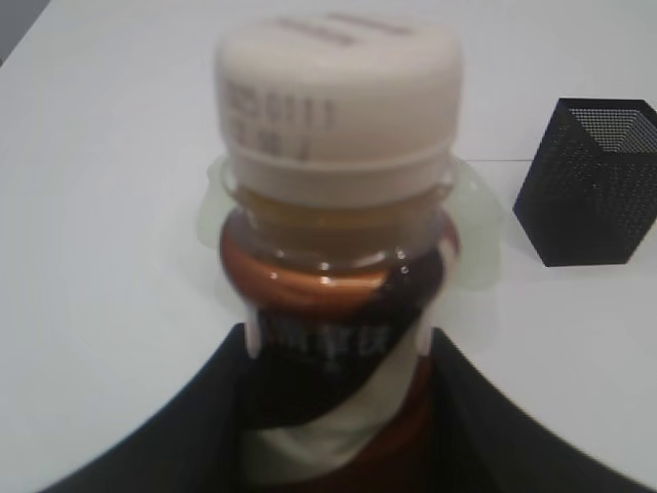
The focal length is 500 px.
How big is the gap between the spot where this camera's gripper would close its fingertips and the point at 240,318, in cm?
23.7

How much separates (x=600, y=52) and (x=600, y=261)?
17.54 inches

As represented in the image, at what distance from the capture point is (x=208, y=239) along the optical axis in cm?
32.8

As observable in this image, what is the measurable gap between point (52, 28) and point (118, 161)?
0.319 m

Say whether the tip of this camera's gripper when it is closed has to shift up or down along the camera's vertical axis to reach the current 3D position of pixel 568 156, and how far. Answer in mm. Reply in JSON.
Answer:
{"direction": "up", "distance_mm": 84}

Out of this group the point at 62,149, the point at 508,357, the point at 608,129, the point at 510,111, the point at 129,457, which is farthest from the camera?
the point at 510,111

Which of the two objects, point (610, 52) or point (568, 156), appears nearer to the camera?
point (568, 156)

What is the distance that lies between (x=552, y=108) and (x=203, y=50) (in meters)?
0.428

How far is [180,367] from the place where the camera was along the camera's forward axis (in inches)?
12.48

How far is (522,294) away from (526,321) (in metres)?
0.026

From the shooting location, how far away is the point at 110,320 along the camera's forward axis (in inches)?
13.35

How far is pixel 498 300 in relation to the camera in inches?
14.72

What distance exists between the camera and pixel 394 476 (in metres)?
0.082

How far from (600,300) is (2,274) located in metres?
0.436

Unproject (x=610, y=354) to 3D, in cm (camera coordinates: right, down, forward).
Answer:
(19.0, 8.5, 34.5)

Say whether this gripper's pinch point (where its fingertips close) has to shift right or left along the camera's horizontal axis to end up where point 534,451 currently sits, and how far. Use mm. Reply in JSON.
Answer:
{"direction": "right", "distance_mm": 26}

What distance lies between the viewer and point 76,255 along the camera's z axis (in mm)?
379

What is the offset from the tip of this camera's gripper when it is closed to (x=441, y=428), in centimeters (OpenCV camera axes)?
(1.8, 0.4, -2.9)

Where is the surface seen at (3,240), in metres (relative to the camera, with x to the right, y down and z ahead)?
(-0.247, 0.009, 0.386)

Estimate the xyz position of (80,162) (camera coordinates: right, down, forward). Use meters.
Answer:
(-0.225, -0.060, 0.460)

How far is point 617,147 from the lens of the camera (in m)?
0.406

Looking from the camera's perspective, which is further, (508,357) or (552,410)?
(508,357)

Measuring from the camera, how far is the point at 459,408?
0.273ft

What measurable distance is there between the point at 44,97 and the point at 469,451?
58.6cm

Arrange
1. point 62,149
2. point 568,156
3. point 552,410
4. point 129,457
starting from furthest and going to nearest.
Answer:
point 62,149 → point 568,156 → point 552,410 → point 129,457

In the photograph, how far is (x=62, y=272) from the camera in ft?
1.202

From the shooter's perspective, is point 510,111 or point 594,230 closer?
point 594,230
